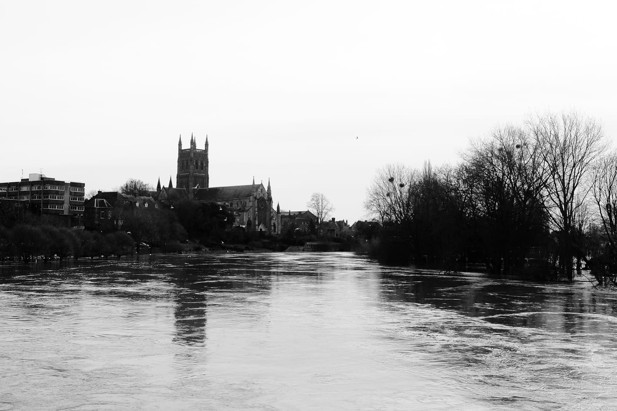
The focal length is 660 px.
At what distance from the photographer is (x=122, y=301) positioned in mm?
24892

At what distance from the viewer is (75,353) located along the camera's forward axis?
1375 cm

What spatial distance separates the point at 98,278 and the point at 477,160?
28388 millimetres

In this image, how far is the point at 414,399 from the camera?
10.3 meters

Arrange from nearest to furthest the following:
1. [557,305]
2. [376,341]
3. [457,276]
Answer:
[376,341]
[557,305]
[457,276]

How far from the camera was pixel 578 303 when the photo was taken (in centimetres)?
2676

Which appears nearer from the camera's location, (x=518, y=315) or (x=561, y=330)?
(x=561, y=330)

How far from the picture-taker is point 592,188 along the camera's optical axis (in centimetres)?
4702

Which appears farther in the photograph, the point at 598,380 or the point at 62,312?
the point at 62,312

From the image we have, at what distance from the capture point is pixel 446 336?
1688 cm

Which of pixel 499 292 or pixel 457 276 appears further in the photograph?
pixel 457 276

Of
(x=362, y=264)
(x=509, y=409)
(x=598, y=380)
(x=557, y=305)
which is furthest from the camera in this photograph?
(x=362, y=264)

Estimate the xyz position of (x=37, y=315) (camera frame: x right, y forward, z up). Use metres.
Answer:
(-8.34, 20.18, -3.38)

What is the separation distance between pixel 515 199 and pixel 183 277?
77.5 feet

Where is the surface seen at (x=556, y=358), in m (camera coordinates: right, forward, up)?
(5.14, 13.96, -3.18)

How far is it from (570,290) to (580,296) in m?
3.35

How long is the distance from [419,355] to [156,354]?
5.52m

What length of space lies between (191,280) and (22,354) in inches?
969

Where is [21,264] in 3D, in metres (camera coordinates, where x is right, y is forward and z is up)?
(-23.52, 53.71, -4.81)

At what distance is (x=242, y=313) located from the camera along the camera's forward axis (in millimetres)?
21475

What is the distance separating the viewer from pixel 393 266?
6367 centimetres

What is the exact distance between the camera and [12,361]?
12813 mm

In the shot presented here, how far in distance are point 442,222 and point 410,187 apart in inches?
600
